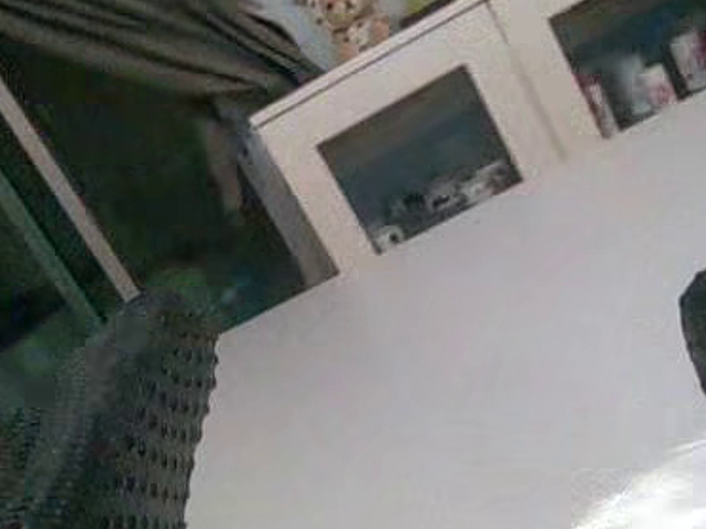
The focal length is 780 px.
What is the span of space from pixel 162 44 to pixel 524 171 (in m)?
0.639

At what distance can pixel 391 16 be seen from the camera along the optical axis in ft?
4.034

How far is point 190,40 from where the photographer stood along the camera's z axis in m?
1.276

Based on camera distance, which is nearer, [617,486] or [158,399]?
[158,399]

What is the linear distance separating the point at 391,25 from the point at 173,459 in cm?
122.0

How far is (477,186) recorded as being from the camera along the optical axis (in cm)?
108.1

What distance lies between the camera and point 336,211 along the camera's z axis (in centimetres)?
105.8

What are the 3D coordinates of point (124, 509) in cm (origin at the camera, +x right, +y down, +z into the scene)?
(-2.1, 2.2, 7.1)

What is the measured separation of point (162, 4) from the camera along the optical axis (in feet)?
4.129

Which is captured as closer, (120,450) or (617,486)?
(120,450)

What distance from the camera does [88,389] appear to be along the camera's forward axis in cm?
7.5

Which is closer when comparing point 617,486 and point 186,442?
point 186,442

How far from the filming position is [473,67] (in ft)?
3.263

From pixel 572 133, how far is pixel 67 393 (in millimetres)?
1014

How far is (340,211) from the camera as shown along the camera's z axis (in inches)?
41.66

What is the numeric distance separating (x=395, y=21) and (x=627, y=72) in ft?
1.280

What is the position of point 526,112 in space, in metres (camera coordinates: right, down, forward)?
(0.234, -0.204, 1.017)

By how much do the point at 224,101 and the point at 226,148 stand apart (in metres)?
0.083

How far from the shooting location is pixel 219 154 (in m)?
1.366

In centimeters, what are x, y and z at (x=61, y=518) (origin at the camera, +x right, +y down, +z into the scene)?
(-2.3, 2.0, 6.3)

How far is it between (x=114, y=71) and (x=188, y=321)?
1287mm
